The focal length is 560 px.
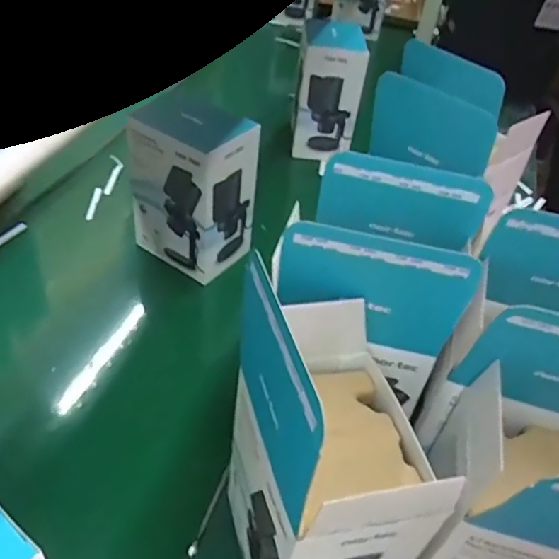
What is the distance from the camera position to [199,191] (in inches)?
29.82

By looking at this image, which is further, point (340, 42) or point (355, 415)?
point (340, 42)

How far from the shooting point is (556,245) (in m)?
0.471

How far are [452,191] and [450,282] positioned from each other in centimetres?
9.8

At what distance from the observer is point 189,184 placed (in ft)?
2.490

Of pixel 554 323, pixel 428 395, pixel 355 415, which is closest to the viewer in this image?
pixel 554 323

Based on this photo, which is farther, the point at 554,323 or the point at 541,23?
the point at 541,23

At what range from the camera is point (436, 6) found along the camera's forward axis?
50.48 inches

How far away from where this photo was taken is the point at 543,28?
1.263 metres

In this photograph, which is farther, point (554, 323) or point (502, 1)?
point (502, 1)

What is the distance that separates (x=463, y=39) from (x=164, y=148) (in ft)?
2.979

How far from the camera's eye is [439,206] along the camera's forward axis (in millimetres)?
505

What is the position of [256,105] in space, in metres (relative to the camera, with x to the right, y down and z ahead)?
(-0.078, -0.593, 1.911)

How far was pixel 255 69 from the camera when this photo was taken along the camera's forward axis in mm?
1834

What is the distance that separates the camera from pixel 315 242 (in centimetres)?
40.4

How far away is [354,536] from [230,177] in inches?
20.23

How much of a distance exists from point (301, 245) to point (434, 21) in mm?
1116

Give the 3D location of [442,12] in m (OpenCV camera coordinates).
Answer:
(0.371, -0.608, 1.280)

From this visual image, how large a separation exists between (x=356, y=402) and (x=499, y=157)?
1.506 ft

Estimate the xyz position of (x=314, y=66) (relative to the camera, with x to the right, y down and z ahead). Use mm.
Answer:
(64, -391, 1030)

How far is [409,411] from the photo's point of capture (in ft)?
1.772

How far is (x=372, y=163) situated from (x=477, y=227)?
0.110 m

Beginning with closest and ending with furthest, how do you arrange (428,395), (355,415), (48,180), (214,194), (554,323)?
(554,323), (355,415), (428,395), (214,194), (48,180)
